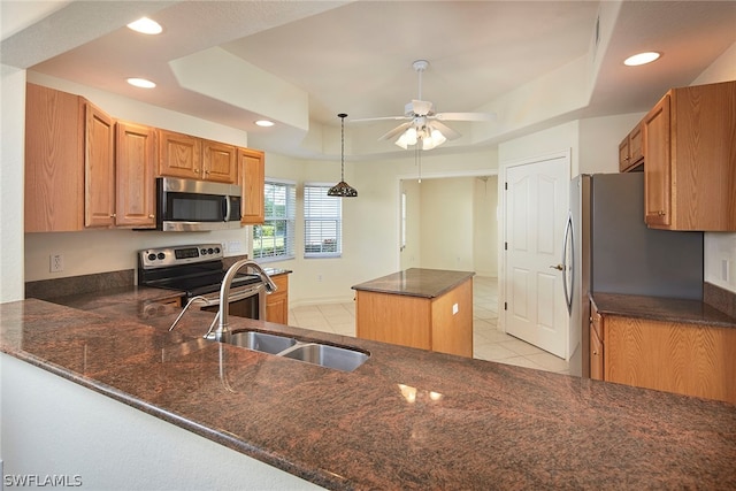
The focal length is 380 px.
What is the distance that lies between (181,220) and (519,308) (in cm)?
364

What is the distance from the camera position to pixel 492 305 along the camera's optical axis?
6.17m

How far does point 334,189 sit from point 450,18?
2692 millimetres

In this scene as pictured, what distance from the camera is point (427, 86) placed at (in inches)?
149

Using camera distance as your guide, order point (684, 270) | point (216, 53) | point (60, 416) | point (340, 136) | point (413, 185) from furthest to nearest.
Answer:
point (413, 185) > point (340, 136) > point (216, 53) > point (684, 270) > point (60, 416)

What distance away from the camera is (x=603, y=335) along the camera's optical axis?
2.21 m

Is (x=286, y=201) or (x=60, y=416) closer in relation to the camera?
(x=60, y=416)

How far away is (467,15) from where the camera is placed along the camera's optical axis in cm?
248

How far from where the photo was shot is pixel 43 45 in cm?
177

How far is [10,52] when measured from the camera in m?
1.83

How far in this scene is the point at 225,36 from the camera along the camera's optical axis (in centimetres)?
193

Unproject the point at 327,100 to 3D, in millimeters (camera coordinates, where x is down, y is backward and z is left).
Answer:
(-1608, -4211, 453)

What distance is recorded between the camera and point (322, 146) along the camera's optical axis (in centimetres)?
538

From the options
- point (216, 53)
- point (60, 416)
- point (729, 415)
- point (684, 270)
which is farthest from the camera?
point (216, 53)

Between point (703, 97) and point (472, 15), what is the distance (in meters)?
1.38

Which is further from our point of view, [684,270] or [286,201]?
[286,201]

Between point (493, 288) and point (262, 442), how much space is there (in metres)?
7.42

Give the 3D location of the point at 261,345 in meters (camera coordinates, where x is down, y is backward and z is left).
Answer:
(0.44, -1.67, 0.47)

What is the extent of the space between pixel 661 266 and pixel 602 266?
1.14 ft

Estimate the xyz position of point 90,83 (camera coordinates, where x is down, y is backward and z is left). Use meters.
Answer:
(-1.11, -2.60, 1.90)

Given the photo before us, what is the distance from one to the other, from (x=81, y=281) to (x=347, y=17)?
2584mm

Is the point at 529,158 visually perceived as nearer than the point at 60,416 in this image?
No

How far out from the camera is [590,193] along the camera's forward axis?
2.61 m
